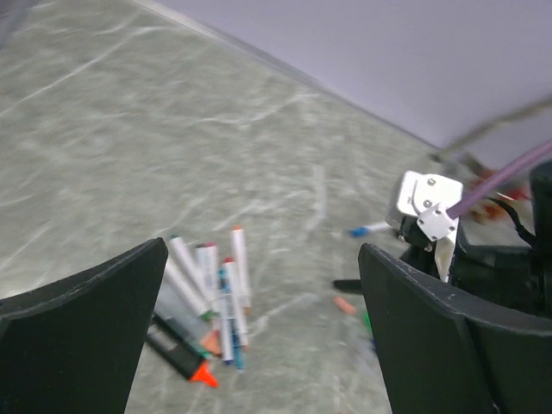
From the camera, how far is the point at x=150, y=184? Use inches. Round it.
The depth is 17 inches.
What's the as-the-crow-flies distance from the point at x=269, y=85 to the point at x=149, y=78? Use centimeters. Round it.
21 centimeters
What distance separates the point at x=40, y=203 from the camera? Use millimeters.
Roughly 360 millimeters from the viewpoint.
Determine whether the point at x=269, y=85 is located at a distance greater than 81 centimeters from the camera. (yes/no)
no
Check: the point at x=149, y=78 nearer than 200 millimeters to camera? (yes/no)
no
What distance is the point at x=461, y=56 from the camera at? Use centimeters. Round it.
Close to 60 centimeters.
